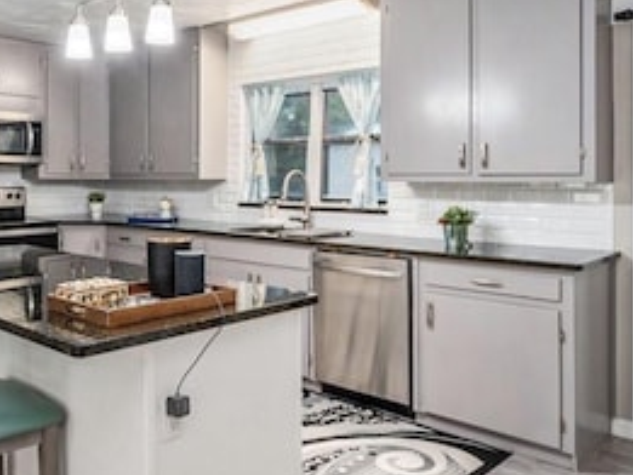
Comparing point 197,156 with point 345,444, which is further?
point 197,156

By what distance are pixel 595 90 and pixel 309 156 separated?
2.10 meters

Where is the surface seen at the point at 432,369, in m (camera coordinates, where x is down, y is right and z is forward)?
(0.64, 0.55, 3.70)

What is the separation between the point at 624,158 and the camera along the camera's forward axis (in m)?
3.63

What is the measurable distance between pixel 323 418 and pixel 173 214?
8.37 feet

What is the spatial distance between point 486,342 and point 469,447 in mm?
494

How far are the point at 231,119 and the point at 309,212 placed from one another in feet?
3.63

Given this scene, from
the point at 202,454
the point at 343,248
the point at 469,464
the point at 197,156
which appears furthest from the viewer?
the point at 197,156

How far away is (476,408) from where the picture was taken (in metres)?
3.58

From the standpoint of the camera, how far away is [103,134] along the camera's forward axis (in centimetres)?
587

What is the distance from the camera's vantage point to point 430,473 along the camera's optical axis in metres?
3.21

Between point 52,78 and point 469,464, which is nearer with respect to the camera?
point 469,464

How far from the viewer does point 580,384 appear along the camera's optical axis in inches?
131

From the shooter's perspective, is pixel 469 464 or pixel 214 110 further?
pixel 214 110

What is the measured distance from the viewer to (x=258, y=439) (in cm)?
219

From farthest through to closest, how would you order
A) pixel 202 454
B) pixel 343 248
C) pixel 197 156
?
pixel 197 156 → pixel 343 248 → pixel 202 454

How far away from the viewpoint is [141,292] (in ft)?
6.99

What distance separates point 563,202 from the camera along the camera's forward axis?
3.86m

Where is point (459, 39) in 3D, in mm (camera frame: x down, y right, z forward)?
(-1040, 724, 3781)

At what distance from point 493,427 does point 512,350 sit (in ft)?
1.28

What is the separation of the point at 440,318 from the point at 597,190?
101 centimetres

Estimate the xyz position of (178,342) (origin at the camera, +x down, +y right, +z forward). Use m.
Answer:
(0.28, -0.38, 1.89)

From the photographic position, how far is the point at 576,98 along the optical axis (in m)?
3.47
